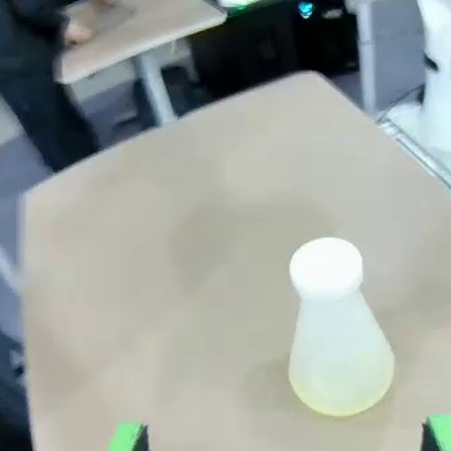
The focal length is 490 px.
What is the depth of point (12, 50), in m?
1.392
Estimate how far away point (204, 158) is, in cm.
75.9
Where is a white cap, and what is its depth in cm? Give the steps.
Position in the image: (327, 265)
Endpoints: (289, 268), (362, 268)
Span in the image = 362 − 289 = 73 px
Actual span ≈ 5.3 cm
Distance from the camera = focal length × actual span / span in the image = 490 × 5.3 / 73 = 35.6 cm
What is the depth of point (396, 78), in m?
2.505
